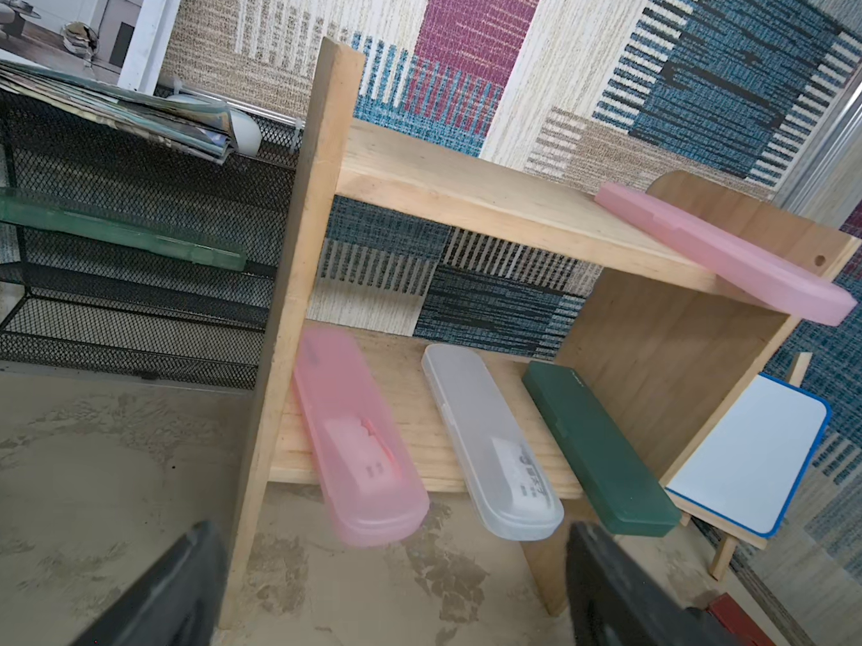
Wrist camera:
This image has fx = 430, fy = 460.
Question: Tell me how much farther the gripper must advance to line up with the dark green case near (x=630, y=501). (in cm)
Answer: 19.9 centimeters

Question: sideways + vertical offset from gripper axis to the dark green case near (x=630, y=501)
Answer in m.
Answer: 0.203 meters right, 0.230 meters down

